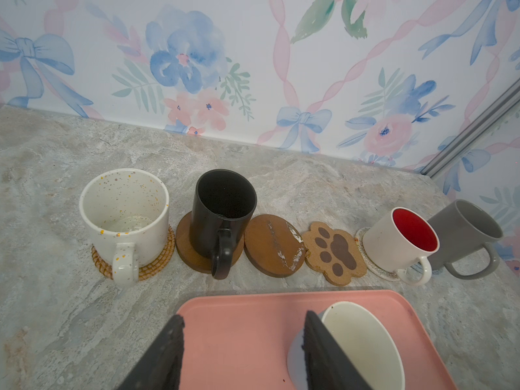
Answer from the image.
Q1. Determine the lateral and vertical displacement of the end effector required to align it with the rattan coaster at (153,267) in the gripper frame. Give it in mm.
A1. In the tool frame, pointing the fingers straight at the rattan coaster at (153,267) calls for a shift of 120 mm left and 125 mm down.

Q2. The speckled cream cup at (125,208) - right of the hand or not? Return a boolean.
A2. False

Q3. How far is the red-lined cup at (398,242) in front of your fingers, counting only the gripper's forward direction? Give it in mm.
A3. 226 mm in the pointing direction.

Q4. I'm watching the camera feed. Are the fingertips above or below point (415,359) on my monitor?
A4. In the image, the fingertips are above point (415,359).

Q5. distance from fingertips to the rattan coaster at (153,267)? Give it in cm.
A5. 23.9 cm from the fingertips.

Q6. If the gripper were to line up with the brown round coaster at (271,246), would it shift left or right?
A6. Going by the photo, right.

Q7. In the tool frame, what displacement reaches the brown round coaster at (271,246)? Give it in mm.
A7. Shift 52 mm right, 142 mm down and 228 mm forward.

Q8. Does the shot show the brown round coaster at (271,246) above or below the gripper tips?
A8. The brown round coaster at (271,246) appears above the gripper tips in the shot.

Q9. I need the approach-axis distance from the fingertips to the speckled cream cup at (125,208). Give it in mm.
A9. Approximately 206 mm.

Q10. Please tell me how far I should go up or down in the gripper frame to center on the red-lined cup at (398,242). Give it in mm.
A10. The TCP, moving up or down in the gripper's own frame to center on the red-lined cup at (398,242), needs to go 135 mm down.

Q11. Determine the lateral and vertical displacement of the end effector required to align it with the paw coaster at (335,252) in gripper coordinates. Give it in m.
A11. To center the paw coaster at (335,252) on the tool axis, the gripper moves 0.171 m right and 0.173 m down.

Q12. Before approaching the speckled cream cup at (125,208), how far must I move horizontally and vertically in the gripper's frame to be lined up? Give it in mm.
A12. To line the gripper up with the speckled cream cup at (125,208) in its own frame, it should move 162 mm left and 63 mm down.

